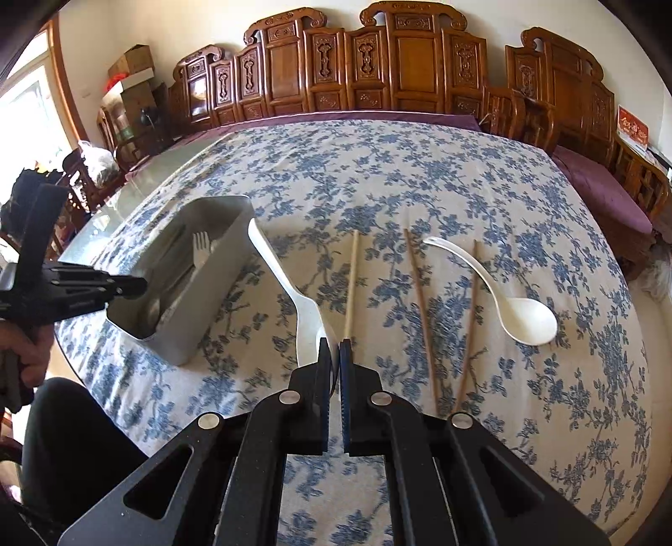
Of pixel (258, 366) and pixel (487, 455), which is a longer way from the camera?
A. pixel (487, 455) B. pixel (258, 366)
B.
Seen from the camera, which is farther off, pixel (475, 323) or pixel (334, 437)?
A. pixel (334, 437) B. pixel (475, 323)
B.
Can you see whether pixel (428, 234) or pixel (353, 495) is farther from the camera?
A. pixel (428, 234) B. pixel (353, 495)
A.
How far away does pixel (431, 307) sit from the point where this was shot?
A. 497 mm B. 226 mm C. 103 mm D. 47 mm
B.
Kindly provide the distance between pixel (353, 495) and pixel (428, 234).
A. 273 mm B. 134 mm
A.
